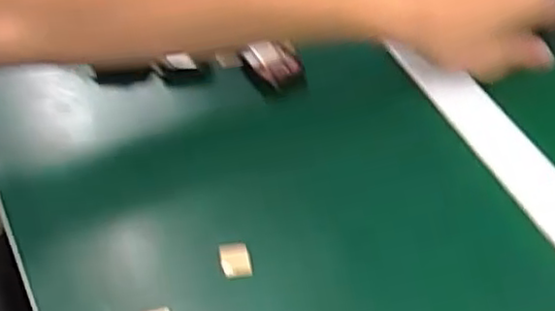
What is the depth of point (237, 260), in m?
0.40
